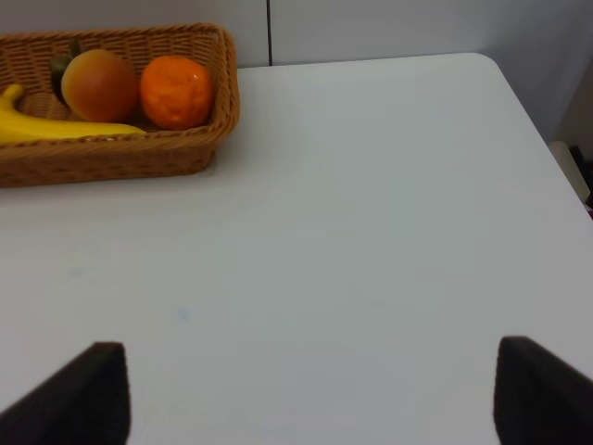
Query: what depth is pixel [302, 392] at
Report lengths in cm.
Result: 36.9 centimeters
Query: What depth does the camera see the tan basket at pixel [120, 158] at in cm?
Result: 47.2 centimeters
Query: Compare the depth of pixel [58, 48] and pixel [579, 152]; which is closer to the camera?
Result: pixel [58, 48]
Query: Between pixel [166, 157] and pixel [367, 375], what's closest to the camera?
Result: pixel [367, 375]
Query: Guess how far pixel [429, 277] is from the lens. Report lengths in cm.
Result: 43.3 centimeters
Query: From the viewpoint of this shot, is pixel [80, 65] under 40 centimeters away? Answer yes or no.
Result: no
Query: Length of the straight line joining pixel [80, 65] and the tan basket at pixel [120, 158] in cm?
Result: 9.8 centimeters
